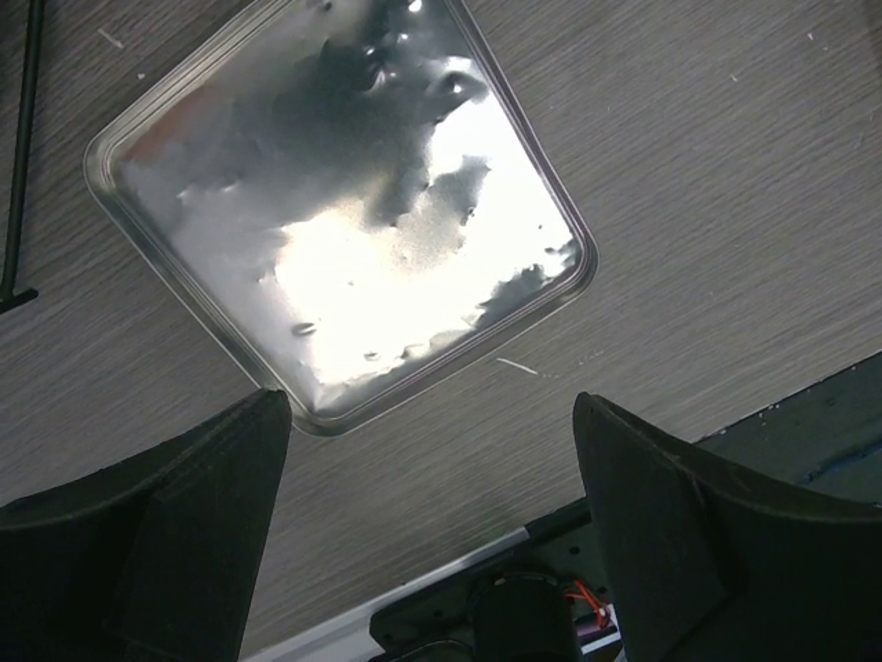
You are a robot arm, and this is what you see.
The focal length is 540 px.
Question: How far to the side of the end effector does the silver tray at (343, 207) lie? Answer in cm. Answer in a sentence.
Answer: The left-right offset of the silver tray with respect to the end effector is 4.3 cm left.

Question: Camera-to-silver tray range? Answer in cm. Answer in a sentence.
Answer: Measured from the camera, the silver tray is 26.0 cm away.

